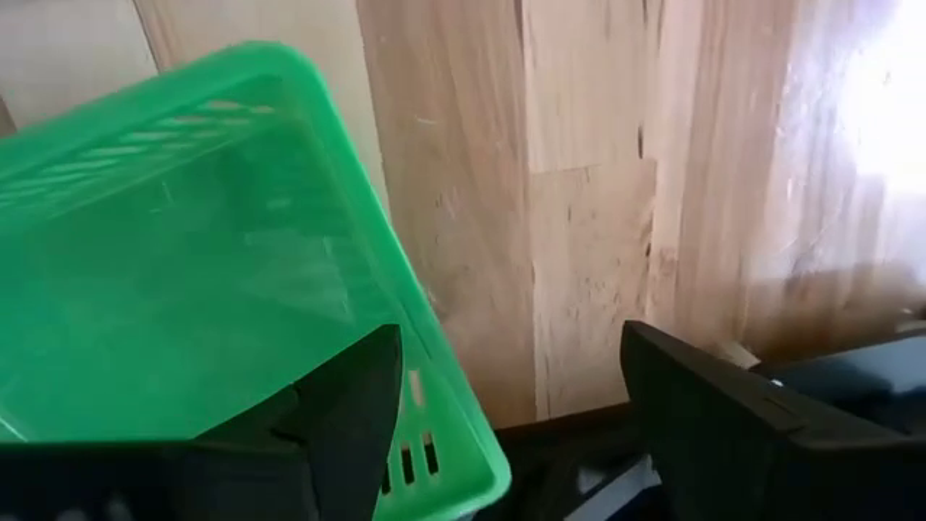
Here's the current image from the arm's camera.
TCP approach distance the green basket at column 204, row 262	1.4 in.
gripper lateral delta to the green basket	3.6 in left.
